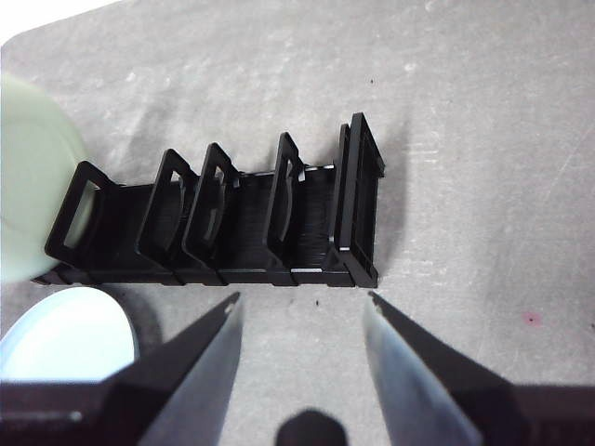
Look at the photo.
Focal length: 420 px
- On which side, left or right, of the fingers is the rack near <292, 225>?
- Left.
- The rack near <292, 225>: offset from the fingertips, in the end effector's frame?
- Left: 1.1 cm / down: 6.7 cm / forward: 23.5 cm.
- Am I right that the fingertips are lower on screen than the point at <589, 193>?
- Yes.
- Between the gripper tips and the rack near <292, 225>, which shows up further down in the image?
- The gripper tips.
